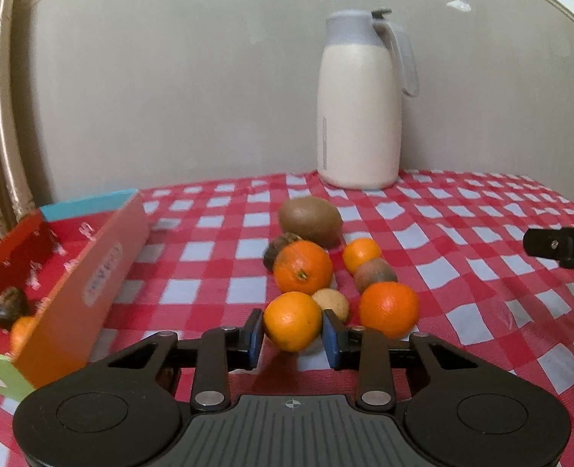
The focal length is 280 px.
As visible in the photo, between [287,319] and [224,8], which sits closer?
[287,319]

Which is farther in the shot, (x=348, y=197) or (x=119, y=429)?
(x=348, y=197)

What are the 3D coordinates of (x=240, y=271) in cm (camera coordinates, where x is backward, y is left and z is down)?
(-24.2, 4.0, 3.3)

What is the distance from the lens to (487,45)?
385mm

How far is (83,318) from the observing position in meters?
0.154

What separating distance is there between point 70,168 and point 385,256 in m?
0.636

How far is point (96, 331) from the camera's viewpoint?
0.167 metres

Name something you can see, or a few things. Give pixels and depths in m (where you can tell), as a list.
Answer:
- open cardboard box [103, 266]: 0.192 m
- pale tan round fruit [333, 305]
- dark rough fruit [274, 249]
- larger orange [303, 266]: 0.186 m
- small orange fruit [21, 329]
- fuzzy oval kiwi [310, 221]: 0.242 m

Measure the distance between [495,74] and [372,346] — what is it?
65.4 cm

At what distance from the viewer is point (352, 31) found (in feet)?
0.989

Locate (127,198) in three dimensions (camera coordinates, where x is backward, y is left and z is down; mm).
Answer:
(-281, 178, -40)

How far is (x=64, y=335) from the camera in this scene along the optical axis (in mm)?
127

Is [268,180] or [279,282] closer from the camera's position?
[279,282]

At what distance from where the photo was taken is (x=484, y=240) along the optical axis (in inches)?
10.34

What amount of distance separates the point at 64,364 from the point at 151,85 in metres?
0.478

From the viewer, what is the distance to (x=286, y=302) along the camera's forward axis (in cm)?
14.0

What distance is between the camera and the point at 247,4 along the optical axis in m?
0.370

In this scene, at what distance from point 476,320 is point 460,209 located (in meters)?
0.216
